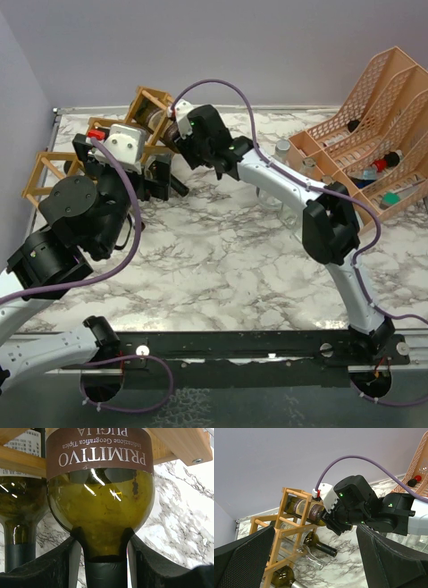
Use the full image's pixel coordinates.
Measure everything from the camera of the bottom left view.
Is the separation between the wine bottle at pixel (100, 496) and the camera under 9.7 in?

yes

What's the camera depth reading for the spot at (191, 557)? (in inches)

11.4

Give the depth of the spot at (66, 436) relative to the camera. (in inches)

4.2

